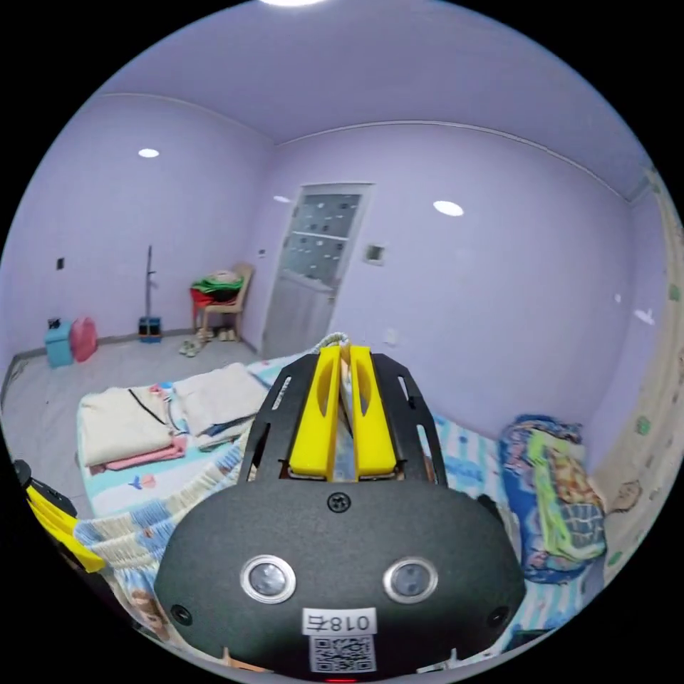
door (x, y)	[313, 263]
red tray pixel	not found
